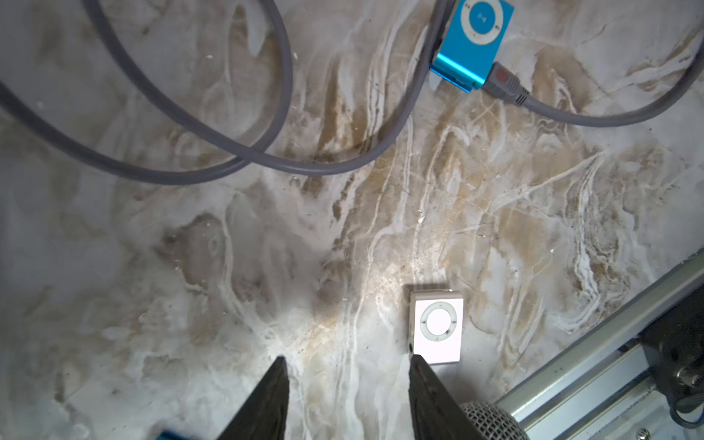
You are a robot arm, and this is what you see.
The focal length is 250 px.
Input: Can you tell how far point (473, 355) is from the camera in meters?
Output: 0.158
Input: what is distance of point (448, 284) to the camera
Give it in meters.
Output: 0.150
Input: Estimate how far from the lens point (395, 206) is. Give it in meters.
Output: 0.138
Input: What's farther from the viewpoint: point (95, 93) or point (594, 19)?
Output: point (594, 19)
Input: Camera-to-point (89, 165) range in meters?
Output: 0.113
Input: I want to know how far point (162, 363) is from the camera. Give it in meters.
Output: 0.128
Input: how far is it point (89, 165) to point (395, 206)
Give it in meters.
Output: 0.148
